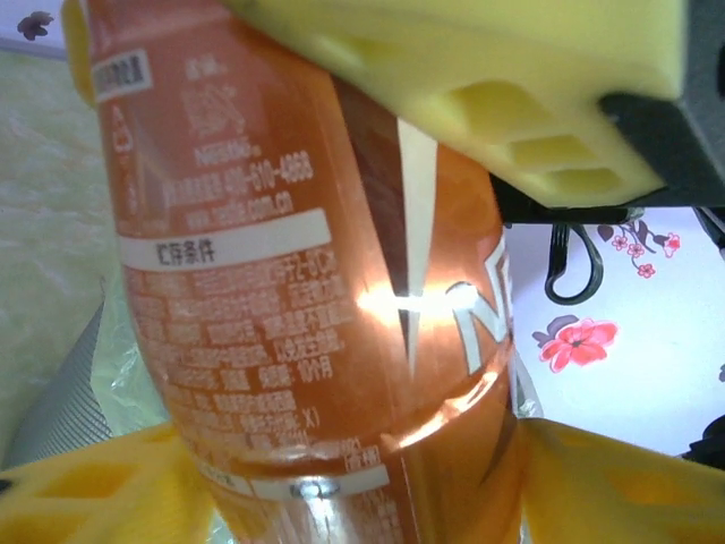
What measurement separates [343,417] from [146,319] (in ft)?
0.090

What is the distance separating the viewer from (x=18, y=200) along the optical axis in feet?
1.370

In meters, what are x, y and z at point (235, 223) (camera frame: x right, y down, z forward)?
(-0.013, -0.005, 0.046)

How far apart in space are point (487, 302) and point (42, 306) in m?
0.441

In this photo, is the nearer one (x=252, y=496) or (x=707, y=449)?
(x=252, y=496)

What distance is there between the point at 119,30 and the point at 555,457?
0.255 ft

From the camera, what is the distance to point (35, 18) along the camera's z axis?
512 mm

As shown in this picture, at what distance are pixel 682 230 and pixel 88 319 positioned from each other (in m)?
0.660

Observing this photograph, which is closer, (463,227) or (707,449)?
(463,227)

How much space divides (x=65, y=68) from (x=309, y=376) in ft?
2.181

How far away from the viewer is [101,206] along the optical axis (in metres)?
0.479

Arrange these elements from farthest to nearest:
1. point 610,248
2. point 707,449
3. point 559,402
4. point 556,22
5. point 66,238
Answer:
point 559,402
point 610,248
point 66,238
point 707,449
point 556,22

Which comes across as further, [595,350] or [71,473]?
[595,350]

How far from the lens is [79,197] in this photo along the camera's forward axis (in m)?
0.466

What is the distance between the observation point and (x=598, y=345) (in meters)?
0.624

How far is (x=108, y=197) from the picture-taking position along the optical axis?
1.610 ft

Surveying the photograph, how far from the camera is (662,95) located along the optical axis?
34mm

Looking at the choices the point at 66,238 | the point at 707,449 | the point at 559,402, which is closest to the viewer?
the point at 707,449

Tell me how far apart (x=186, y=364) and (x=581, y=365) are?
27.14 inches

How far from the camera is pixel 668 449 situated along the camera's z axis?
602mm

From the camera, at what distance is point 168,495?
62mm

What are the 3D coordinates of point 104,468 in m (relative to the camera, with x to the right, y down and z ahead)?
(-0.038, 0.029, 0.064)

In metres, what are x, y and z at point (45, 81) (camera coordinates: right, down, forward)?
(-0.370, -0.222, 0.514)
